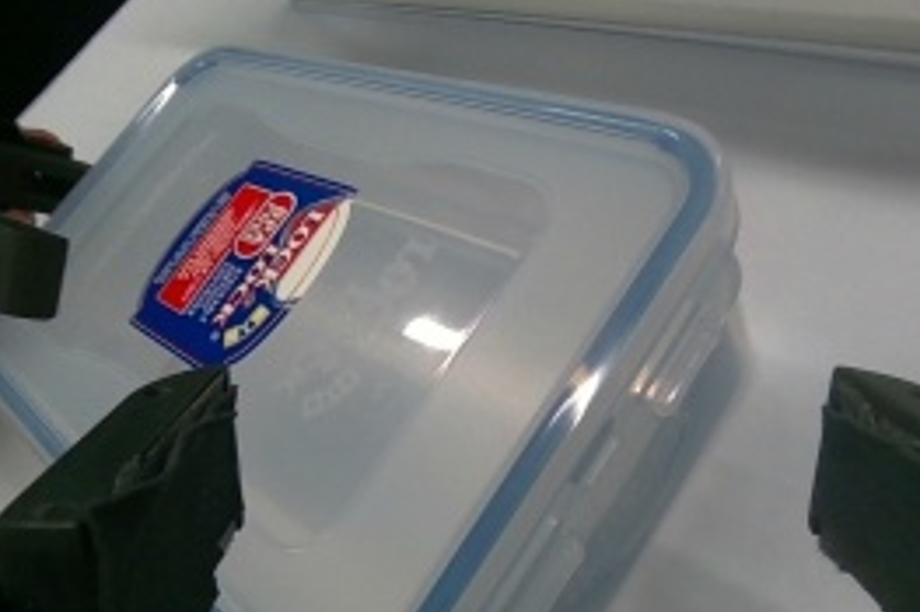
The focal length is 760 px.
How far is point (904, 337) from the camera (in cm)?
16.9
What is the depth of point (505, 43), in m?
0.290
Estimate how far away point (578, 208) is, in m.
0.138
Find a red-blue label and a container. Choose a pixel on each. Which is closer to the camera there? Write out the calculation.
Red-blue label: pixel (246, 253), depth ≈ 17.3 cm
Container: pixel (439, 250), depth ≈ 14.8 cm
Compare the depths: 14.8 < 17.3
Answer: container
